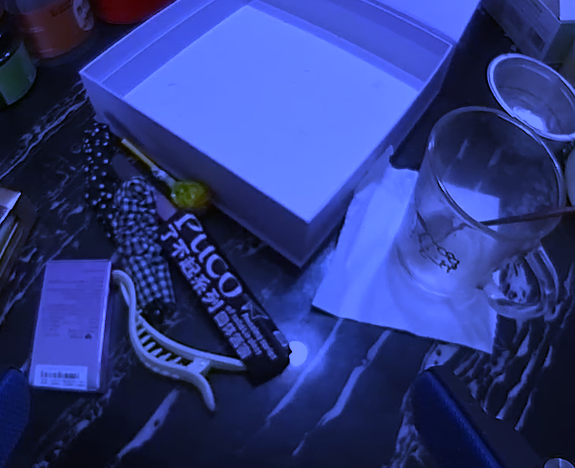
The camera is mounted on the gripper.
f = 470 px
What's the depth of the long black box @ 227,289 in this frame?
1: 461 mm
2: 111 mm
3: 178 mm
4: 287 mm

4: 287 mm

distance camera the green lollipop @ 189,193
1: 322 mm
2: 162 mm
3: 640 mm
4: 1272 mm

1: 322 mm

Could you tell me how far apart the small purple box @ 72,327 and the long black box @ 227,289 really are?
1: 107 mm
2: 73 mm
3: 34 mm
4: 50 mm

1: 107 mm

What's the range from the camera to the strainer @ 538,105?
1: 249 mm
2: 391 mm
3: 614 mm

2: 391 mm

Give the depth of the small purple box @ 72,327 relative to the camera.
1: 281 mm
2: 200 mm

1: 281 mm

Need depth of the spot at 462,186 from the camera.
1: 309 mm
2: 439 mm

1: 309 mm

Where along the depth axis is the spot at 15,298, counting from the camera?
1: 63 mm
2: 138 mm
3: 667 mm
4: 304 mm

4: 304 mm

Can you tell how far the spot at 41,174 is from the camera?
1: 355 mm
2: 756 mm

1: 355 mm

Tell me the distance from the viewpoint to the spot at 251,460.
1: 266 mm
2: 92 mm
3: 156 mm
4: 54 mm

1: 266 mm

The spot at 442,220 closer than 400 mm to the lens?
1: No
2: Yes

2: Yes

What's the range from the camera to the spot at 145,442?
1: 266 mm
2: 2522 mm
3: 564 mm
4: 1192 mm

1: 266 mm

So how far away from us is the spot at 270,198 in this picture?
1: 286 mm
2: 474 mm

1: 286 mm

